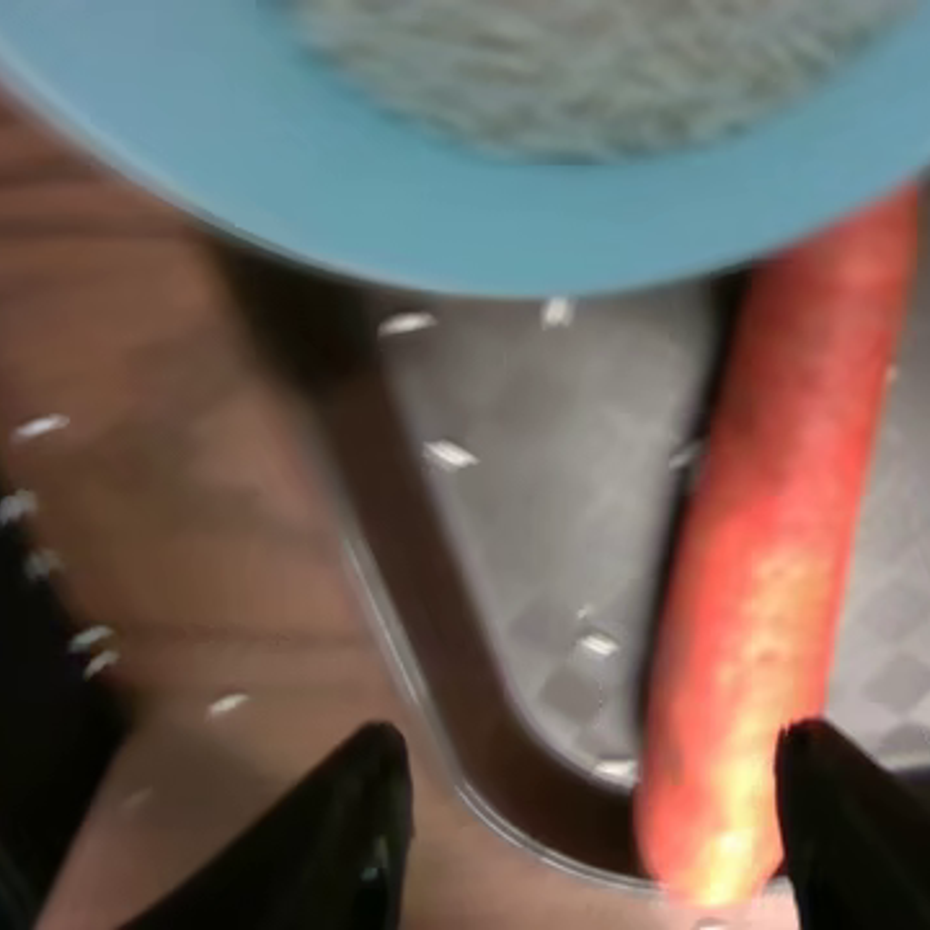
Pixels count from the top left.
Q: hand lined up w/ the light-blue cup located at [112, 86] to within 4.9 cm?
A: No.
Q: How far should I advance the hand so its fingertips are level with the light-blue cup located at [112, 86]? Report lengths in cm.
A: 1.6 cm.
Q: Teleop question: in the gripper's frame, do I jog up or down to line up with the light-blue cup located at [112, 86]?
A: Up.
